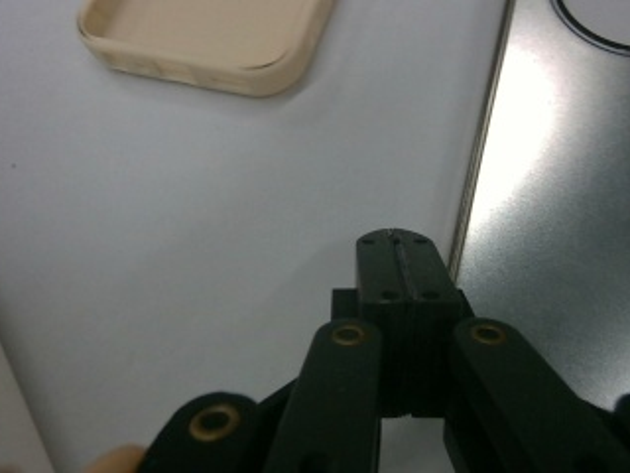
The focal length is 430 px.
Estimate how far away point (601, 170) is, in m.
0.118
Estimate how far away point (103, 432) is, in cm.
11.1
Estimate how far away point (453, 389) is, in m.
0.072
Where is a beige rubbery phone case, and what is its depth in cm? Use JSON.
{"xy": [225, 44], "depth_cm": 14.7}
